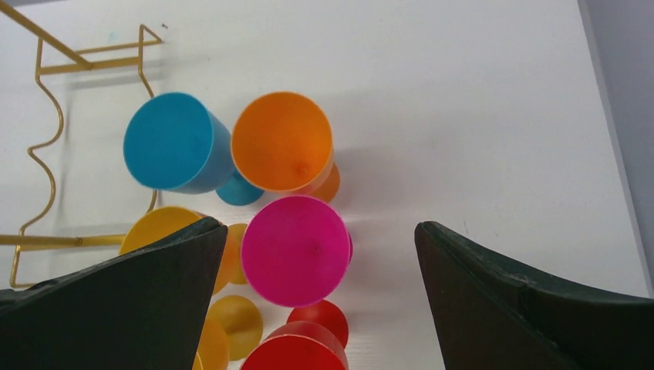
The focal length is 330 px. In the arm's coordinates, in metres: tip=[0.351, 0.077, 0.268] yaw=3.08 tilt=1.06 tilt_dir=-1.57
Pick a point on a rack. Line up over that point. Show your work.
Rack: pixel (28, 243)
Where the gripper would land: (337, 233)
Error right in the picture ≈ -0.373 m
Error up in the picture ≈ -0.010 m
Picture right, in the arm's axes = (cos(yaw), sin(yaw)) = (cos(3.08), sin(3.08)) = (-0.998, 0.062)
Picture up, in the arm's axes = (-sin(yaw), cos(yaw)) = (-0.062, -0.998)
Move = error right × picture right + error up × picture up = -0.373 × (-0.998, 0.062) + (-0.010) × (-0.062, -0.998) = (0.373, -0.013) m
Goal = tip + move = (0.351, 0.077) + (0.373, -0.013) = (0.724, 0.064) m
Length of the move = √(0.373² + (-0.013)²) = 0.373 m
Lined up before the move (within 0.02 m)? 0.373 ≥ 0.02, so no
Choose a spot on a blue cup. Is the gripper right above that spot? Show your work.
Blue cup: pixel (176, 142)
Where the gripper would land: (337, 233)
Error right in the picture ≈ -0.146 m
Error up in the picture ≈ 0.080 m
Picture right, in the arm's axes = (cos(yaw), sin(yaw)) = (cos(3.08), sin(3.08)) = (-0.998, 0.062)
Picture up, in the arm's axes = (-sin(yaw), cos(yaw)) = (-0.062, -0.998)
Move = error right × picture right + error up × picture up = -0.146 × (-0.998, 0.062) + 0.080 × (-0.062, -0.998) = (0.141, -0.089) m
Goal = tip + move = (0.351, 0.077) + (0.141, -0.089) = (0.492, -0.012) m
Length of the move = √(0.141² + (-0.089)²) = 0.167 m
Lined up (within 0.02 m)? 0.167 ≥ 0.02, so no
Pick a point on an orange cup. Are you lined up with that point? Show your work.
Orange cup: pixel (282, 144)
Where the gripper would land: (337, 233)
Error right in the picture ≈ -0.052 m
Error up in the picture ≈ 0.082 m
Picture right, in the arm's axes = (cos(yaw), sin(yaw)) = (cos(3.08), sin(3.08)) = (-0.998, 0.062)
Picture up, in the arm's axes = (-sin(yaw), cos(yaw)) = (-0.062, -0.998)
Move = error right × picture right + error up × picture up = -0.052 × (-0.998, 0.062) + 0.082 × (-0.062, -0.998) = (0.047, -0.085) m
Goal = tip + move = (0.351, 0.077) + (0.047, -0.085) = (0.398, -0.008) m
Length of the move = √(0.047² + (-0.085)²) = 0.097 m
Lined up (within 0.02 m)? 0.097 ≥ 0.02, so no
